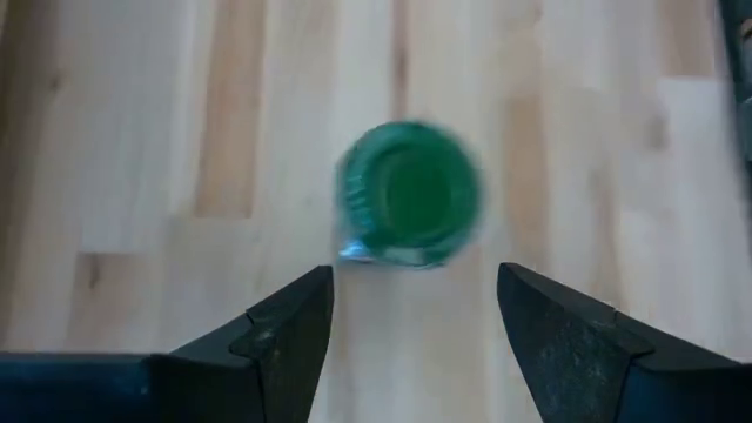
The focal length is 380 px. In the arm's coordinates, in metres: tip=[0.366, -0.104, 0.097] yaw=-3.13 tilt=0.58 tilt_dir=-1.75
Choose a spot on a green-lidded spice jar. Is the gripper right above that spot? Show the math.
Green-lidded spice jar: pixel (409, 193)
Going straight down, the gripper lands at: (375, 290)
Gap right in the picture ≈ -0.003 m
Gap up in the picture ≈ 0.024 m
Picture right, in the arm's axes = (cos(yaw), sin(yaw)) = (cos(-3.13), sin(-3.13)) = (-1.000, -0.012)
Picture up, in the arm's axes = (-sin(yaw), cos(yaw)) = (0.012, -1.000)
Move = gap right × picture right + gap up × picture up = -0.003 × (-1.000, -0.012) + 0.024 × (0.012, -1.000) = (0.003, -0.024) m
Target = tip + move = (0.366, -0.104) + (0.003, -0.024) = (0.369, -0.128) m
Length of the move = √(0.003² + (-0.024)²) = 0.024 m
Lined up (within 0.02 m)? 0.024 ≥ 0.02, so no
